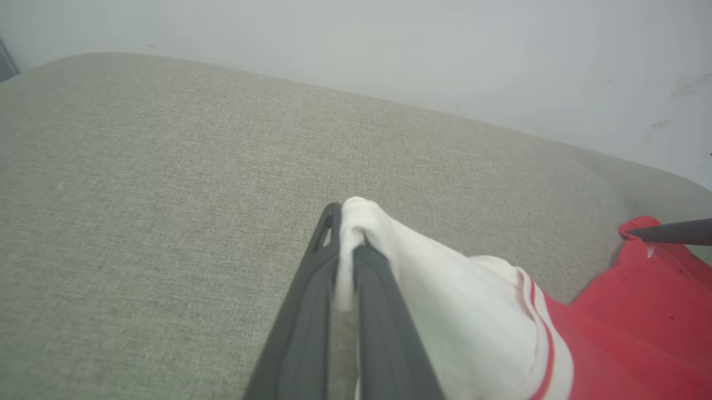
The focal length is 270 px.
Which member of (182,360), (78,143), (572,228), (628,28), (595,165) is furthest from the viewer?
(628,28)

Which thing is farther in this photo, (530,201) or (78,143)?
(530,201)

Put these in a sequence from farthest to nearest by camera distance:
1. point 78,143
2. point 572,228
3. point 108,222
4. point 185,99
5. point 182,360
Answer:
point 185,99, point 572,228, point 78,143, point 108,222, point 182,360

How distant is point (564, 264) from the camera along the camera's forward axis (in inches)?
8.60

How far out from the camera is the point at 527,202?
0.266m

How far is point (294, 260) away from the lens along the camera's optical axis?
0.177m

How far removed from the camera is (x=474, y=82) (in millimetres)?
552

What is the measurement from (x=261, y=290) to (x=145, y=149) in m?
0.159

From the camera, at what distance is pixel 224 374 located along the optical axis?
129 mm

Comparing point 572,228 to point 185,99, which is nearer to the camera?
point 572,228

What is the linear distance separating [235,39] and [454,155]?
18.57 inches

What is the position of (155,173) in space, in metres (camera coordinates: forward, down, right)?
(0.203, -0.013, -0.150)

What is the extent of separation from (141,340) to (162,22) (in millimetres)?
602

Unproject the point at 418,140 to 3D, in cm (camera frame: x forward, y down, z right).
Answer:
(31.5, -5.8, 7.4)

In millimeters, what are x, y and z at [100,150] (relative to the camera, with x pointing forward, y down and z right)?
(210, -32, -201)

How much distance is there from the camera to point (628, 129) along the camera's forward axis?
23.74 inches

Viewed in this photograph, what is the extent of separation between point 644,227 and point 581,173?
93 millimetres

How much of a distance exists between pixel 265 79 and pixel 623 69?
0.678 metres

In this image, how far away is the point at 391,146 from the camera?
0.292 m

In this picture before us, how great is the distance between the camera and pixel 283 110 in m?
0.307

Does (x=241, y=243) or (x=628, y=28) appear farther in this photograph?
(x=628, y=28)

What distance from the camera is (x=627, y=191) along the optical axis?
1.080 ft

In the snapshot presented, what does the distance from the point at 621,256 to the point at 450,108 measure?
43.1 centimetres
